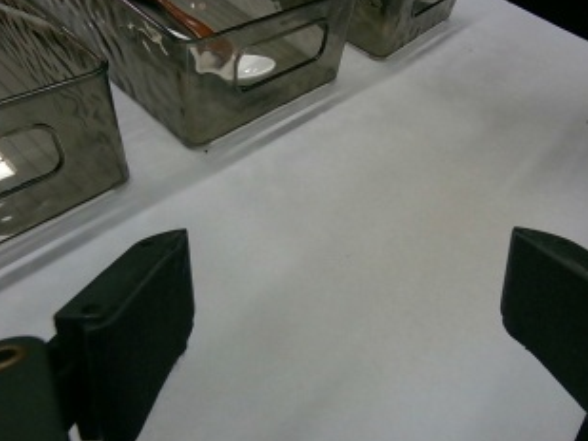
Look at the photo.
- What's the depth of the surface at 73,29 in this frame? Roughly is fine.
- 0.31 m
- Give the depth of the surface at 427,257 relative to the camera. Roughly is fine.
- 0.25 m
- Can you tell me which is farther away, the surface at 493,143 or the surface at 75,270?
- The surface at 493,143
